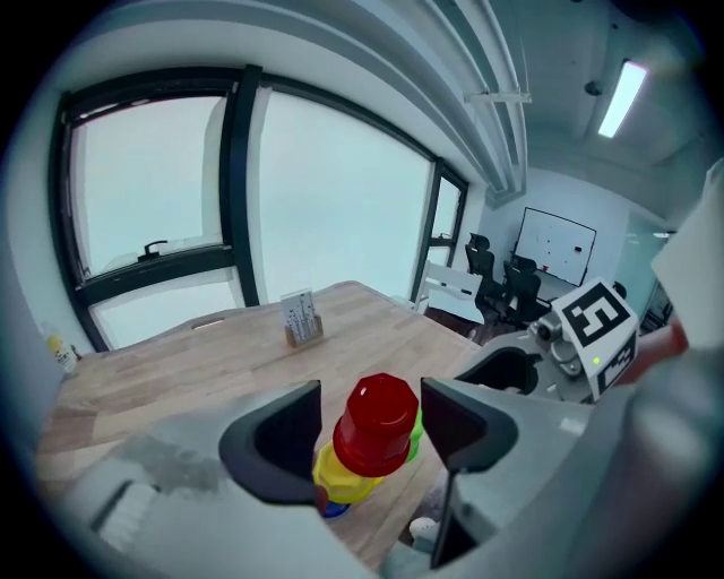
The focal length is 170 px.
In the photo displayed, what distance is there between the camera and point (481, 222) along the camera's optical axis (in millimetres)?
2082

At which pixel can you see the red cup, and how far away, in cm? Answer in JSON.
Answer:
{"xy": [380, 420], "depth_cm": 7.4}

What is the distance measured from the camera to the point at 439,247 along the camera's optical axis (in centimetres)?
208.7

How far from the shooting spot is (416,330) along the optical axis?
0.55 metres

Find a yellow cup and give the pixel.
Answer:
[343,476]

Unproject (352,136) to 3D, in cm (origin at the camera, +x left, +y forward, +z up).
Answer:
(8.9, 84.7, 99.8)

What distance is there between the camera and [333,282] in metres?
1.21

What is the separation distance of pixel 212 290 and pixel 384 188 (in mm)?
1302

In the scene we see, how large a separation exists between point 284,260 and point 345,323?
0.61 metres

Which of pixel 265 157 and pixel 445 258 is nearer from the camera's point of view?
pixel 265 157

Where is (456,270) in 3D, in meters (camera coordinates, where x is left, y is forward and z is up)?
(-0.552, 0.974, 0.144)

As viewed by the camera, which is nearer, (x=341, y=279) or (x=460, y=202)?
(x=341, y=279)

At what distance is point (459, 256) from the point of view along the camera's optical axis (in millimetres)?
2343

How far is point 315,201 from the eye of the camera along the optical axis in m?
0.90

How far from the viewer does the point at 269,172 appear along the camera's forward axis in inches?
26.46

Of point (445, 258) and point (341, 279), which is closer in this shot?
point (341, 279)

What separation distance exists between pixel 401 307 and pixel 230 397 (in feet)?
2.04

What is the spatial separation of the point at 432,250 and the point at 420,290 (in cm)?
116.6

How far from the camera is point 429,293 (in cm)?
97.8
